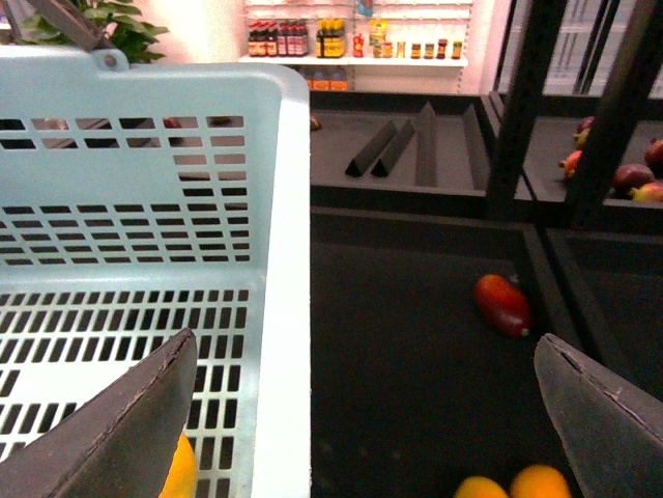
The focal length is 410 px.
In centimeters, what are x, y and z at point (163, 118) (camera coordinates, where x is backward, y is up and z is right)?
(-27.7, 9.1, -11.4)

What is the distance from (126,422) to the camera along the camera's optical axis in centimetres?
7.1

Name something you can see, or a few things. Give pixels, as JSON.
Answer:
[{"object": "mangoes", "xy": [482, 488]}]

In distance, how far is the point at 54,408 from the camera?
0.307m

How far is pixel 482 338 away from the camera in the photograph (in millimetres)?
633

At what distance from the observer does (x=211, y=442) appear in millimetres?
295

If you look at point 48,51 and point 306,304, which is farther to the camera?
point 48,51

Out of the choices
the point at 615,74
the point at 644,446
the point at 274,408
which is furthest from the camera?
the point at 615,74

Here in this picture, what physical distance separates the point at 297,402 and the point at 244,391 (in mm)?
205

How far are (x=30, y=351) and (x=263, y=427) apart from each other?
0.311 m

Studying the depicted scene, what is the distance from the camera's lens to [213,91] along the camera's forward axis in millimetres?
261

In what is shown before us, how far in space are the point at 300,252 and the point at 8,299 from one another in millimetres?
336

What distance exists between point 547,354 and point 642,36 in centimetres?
68.4

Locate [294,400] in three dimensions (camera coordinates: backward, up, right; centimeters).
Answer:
(-12.7, -4.5, -1.1)

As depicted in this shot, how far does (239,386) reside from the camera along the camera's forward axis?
31.7 cm

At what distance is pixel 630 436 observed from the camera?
72 millimetres

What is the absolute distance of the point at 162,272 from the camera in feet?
1.213

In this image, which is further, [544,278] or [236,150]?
[544,278]
